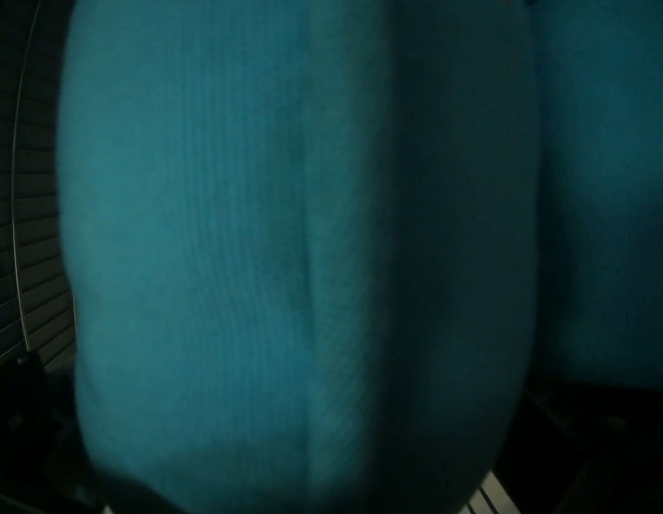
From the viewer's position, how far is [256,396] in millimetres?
47

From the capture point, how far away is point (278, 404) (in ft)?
0.16

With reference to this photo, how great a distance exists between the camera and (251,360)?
4.6cm

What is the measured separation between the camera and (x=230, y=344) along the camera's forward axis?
0.150 ft

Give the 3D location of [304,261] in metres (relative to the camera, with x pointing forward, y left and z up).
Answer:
(0.044, 0.004, -0.001)

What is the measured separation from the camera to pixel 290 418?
4.8 cm

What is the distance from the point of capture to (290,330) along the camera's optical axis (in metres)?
0.05

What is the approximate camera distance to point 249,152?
3.9 centimetres

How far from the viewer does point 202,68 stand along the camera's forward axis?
35 millimetres

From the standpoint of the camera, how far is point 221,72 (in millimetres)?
35
